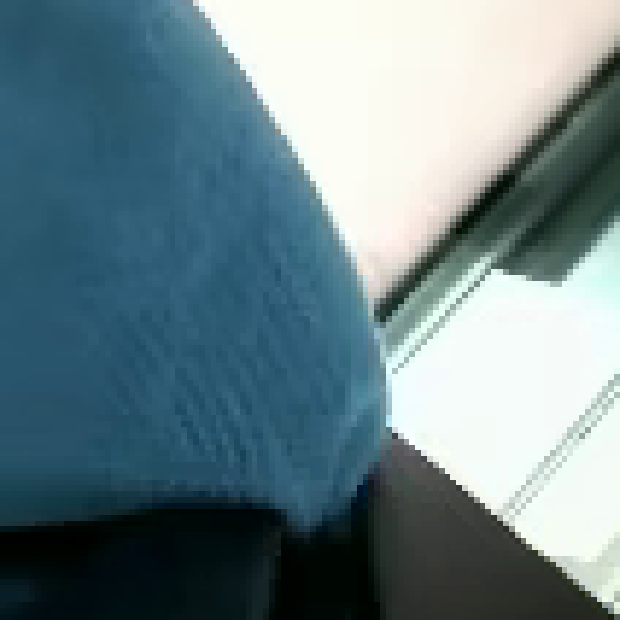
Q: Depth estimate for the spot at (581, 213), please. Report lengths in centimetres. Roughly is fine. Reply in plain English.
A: About 37 cm from the camera.
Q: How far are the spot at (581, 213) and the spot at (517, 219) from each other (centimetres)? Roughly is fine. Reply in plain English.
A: Close to 2 cm.
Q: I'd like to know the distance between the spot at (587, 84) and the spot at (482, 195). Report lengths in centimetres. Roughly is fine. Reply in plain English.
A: Close to 4 cm.
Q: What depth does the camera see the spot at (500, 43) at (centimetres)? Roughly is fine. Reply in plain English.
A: 34 cm or so.
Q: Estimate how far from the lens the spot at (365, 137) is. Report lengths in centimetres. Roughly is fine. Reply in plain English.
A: Somewhere near 33 cm.
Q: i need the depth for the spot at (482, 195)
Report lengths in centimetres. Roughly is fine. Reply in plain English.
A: Roughly 35 cm from the viewpoint.
